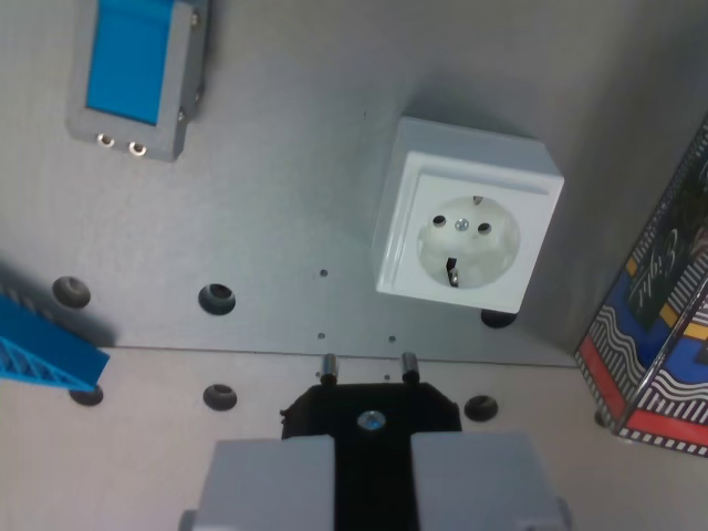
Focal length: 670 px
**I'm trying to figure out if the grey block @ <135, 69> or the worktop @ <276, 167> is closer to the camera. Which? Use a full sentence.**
Between the grey block @ <135, 69> and the worktop @ <276, 167>, the lens is nearest to the grey block.

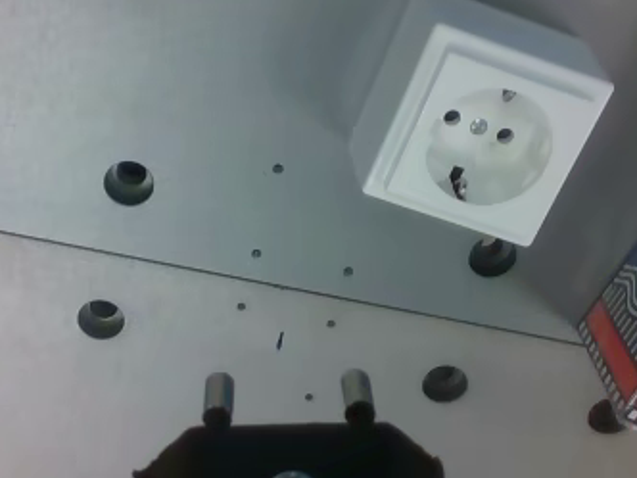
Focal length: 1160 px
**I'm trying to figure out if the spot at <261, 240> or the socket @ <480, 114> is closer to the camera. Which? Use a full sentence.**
Between the spot at <261, 240> and the socket @ <480, 114>, the lens is nearest to the socket @ <480, 114>.

